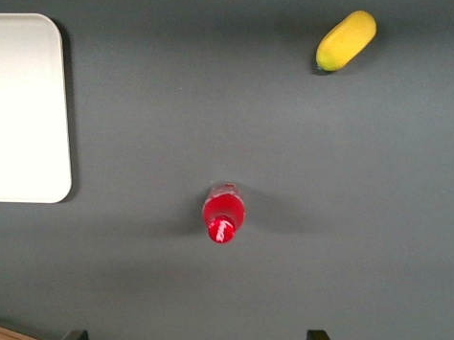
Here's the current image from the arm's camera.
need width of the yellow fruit ~1.8 inches
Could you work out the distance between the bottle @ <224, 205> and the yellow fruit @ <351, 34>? ~10.6 inches
